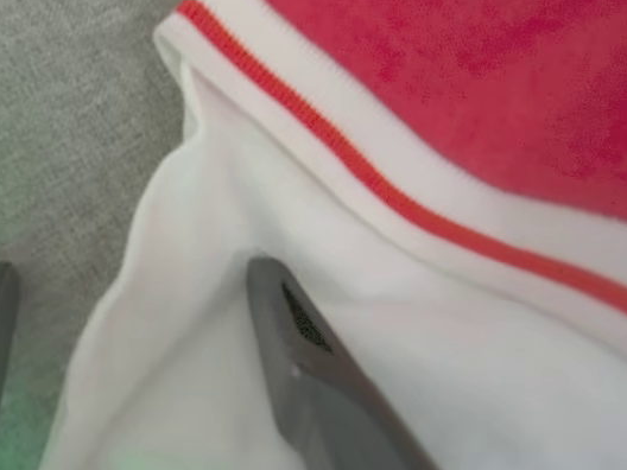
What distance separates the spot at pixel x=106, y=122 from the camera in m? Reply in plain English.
It's about 0.122 meters away.

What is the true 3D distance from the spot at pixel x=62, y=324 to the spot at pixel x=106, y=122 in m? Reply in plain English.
I get 0.045 meters.

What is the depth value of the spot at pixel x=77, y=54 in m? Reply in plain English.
Its depth is about 0.124 meters.

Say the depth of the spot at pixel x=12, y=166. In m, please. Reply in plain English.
Depth: 0.116 meters.

